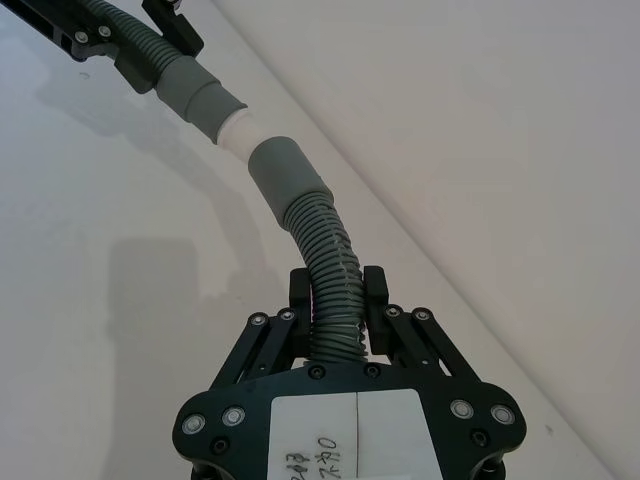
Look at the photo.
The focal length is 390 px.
### Where along the depth axis is the point at column 267, row 64, counting from the camera in meters?
~0.445 m.

### Along the viewing direction, how far away is the point at column 470, row 269 in meters?
~0.402 m.

### how far between the point at column 227, row 245 and the point at column 206, row 344
(Unit: meters)
~0.071 m.

### If I'm looking through this camera, how far away is the point at column 2, row 133 in meters?
~0.237 m.

### What's the camera depth reading for the point at column 227, row 245 in meters?
~0.271 m.

### Quick one: depth of the point at column 206, row 344 in meters?
~0.230 m.

### depth of the point at column 286, row 445
(Unit: meters)
~0.100 m.

### what is distance of the point at column 197, row 138 to the camera
(Unit: meters)
~0.309 m.

